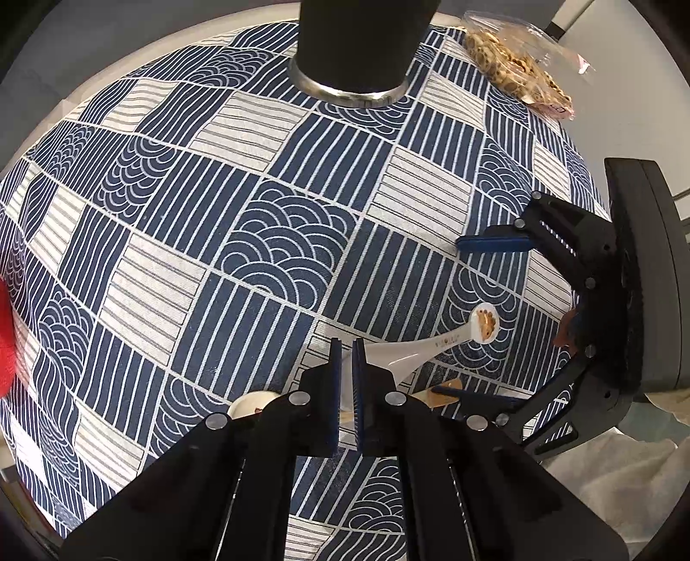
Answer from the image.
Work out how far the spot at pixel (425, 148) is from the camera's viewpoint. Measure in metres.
Approx. 0.196 metres.
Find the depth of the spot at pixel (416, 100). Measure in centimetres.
Approx. 20.7 centimetres.
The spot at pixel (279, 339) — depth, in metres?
Approx. 0.154 metres.
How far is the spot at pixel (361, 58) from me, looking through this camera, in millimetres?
Approx. 147 millimetres.
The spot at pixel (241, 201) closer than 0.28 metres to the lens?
Yes.
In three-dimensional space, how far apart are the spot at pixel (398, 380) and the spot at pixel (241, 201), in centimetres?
Approx. 15.5 centimetres.
